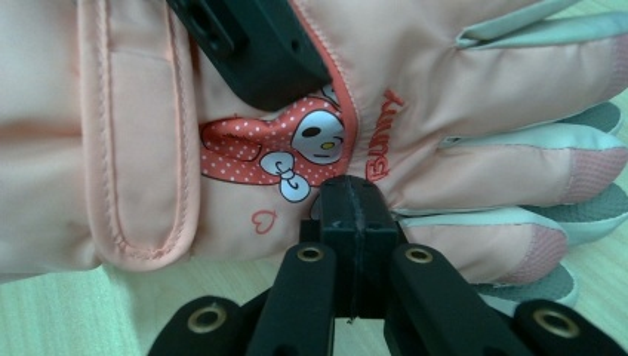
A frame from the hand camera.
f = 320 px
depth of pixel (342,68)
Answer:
Depth: 7.7 centimeters.
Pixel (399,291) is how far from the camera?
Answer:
Roughly 6.1 centimeters from the viewpoint.
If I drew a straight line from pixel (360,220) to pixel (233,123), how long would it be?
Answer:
That's roughly 3.9 centimeters.
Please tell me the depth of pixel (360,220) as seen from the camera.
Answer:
It's 7.2 centimeters away.
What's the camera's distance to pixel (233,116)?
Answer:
It's 8.0 centimeters away.
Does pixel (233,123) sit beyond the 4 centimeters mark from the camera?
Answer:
Yes.
